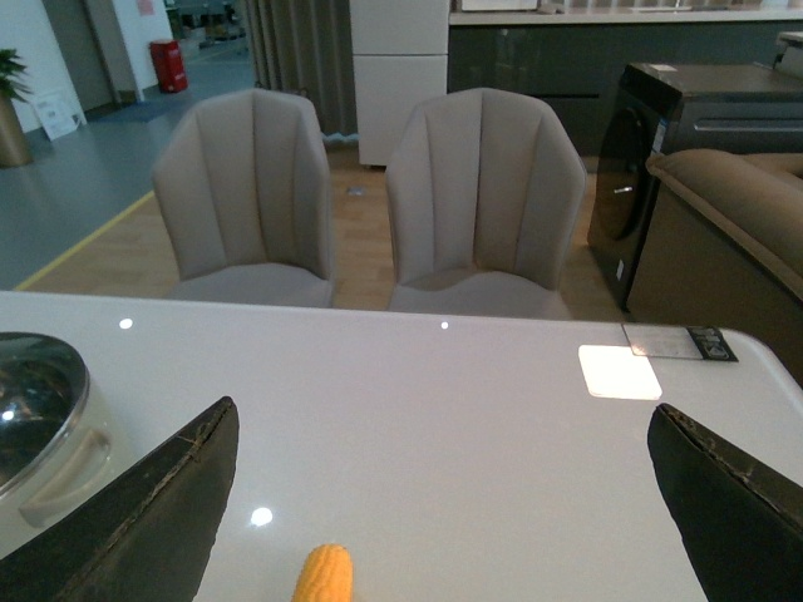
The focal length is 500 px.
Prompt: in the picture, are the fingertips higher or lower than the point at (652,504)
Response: The fingertips are higher in the picture.

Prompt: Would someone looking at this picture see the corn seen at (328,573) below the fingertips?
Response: Yes.

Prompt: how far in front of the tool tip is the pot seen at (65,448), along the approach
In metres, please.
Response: The pot seen at (65,448): 0.193 m.

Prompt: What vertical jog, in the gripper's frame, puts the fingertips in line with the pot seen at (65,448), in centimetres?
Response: Shift 21.0 cm down.

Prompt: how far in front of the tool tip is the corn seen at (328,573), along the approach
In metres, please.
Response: The corn seen at (328,573): 0.147 m.

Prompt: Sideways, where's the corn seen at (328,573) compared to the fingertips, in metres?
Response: My estimate is 0.064 m left.

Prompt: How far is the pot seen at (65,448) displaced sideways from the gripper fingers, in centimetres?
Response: Looks like 26.2 cm left.

